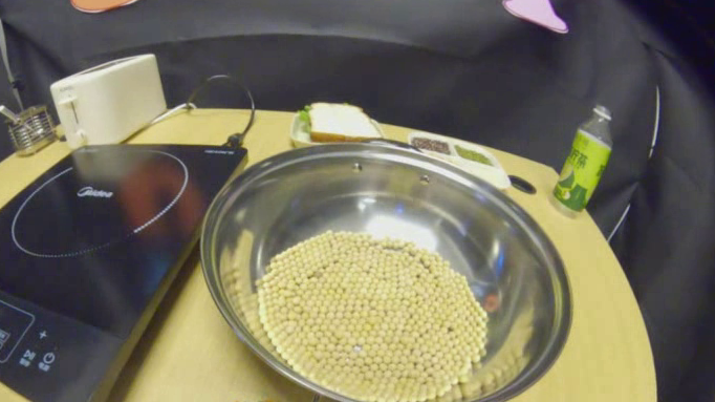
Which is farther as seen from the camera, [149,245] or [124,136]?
[124,136]

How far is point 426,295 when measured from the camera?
0.26 meters

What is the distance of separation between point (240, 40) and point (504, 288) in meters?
0.73

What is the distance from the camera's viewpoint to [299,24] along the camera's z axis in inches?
25.84

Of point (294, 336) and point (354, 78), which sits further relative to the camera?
point (354, 78)

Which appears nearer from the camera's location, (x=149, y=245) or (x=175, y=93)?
(x=149, y=245)

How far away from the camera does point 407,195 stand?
0.35 metres

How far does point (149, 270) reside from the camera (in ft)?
0.62

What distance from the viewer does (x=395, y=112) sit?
779 mm

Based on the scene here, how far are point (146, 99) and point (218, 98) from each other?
0.679 feet

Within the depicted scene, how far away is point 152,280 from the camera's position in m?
0.18

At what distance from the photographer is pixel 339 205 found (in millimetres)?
327

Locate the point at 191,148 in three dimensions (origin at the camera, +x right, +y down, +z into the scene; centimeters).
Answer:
(-18.7, -7.8, 35.9)

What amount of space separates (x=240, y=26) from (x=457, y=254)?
68.5cm

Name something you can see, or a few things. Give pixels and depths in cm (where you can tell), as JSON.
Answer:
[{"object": "small wire holder", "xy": [31, 129]}, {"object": "steel pot", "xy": [386, 205], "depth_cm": 34.2}, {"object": "divided snack tray", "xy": [459, 154], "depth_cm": 57.1}, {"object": "sandwich plate", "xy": [339, 121], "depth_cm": 54.1}, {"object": "power cord", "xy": [253, 111]}, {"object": "black induction cooktop", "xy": [77, 247], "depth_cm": 18.9}]

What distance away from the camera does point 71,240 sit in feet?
0.63

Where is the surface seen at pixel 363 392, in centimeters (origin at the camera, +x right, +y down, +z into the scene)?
(1.1, 12.9, 17.6)

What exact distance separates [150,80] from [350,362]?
2.085 ft
